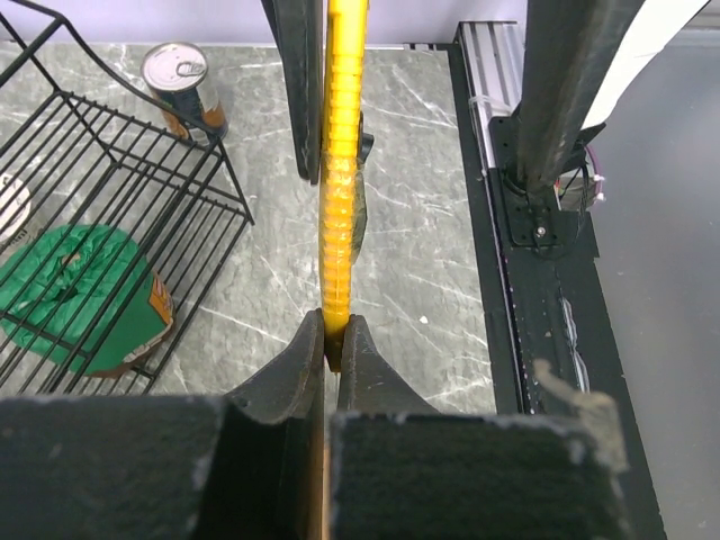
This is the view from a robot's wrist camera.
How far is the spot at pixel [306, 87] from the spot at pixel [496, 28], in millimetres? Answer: Approximately 719 mm.
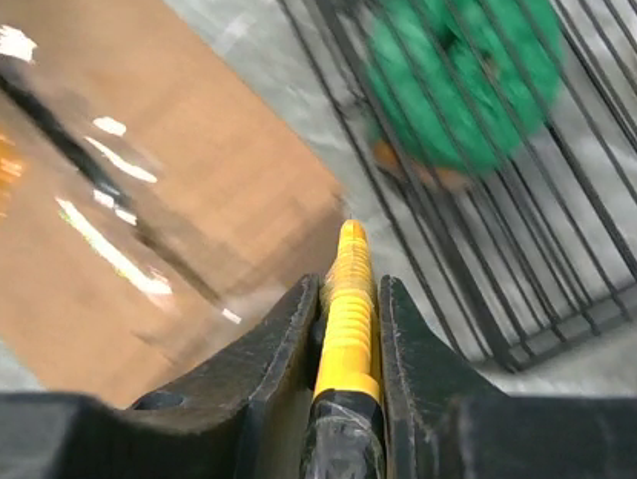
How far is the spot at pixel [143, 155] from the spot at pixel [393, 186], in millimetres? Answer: Approximately 218 mm.
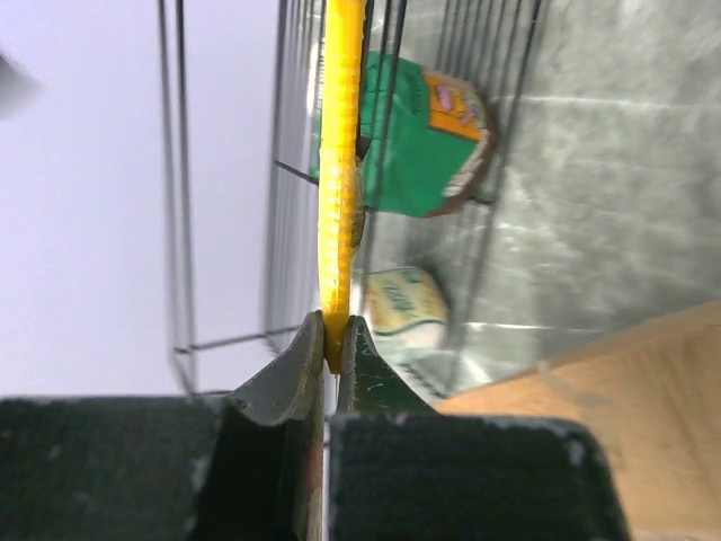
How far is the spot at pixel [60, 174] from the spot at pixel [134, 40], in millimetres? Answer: Approximately 191 mm.
